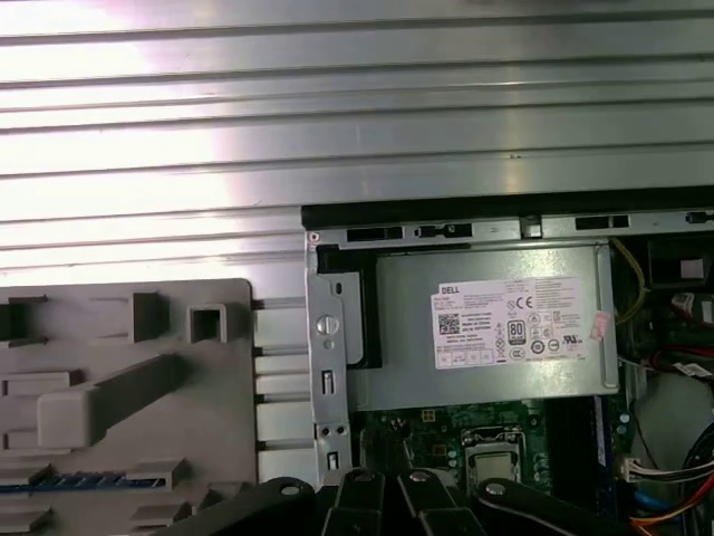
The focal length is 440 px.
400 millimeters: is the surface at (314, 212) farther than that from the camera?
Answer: No.
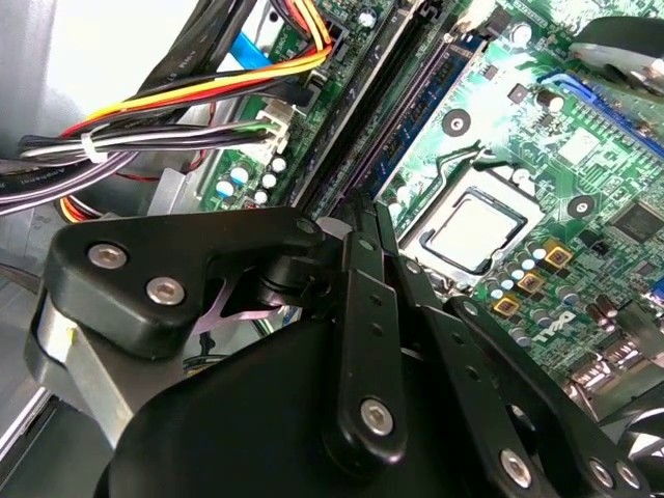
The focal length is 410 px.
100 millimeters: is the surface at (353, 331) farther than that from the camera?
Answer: No.
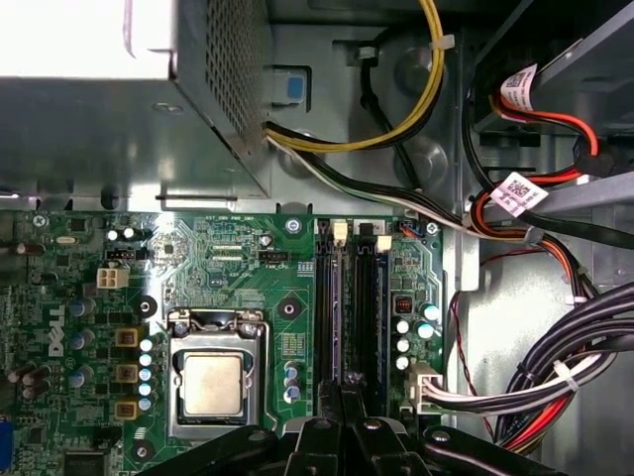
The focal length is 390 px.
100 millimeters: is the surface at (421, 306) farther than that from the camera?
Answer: Yes.
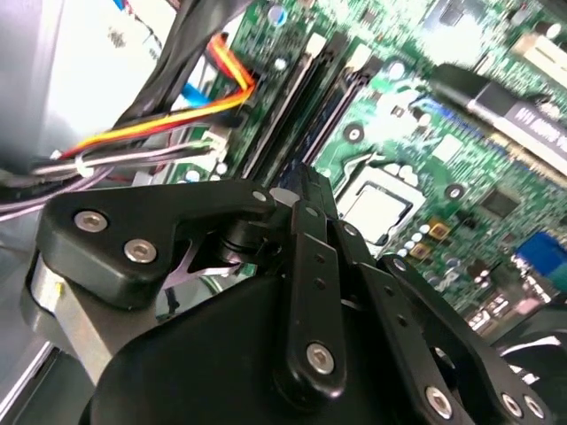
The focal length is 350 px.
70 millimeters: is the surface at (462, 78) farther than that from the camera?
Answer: Yes.
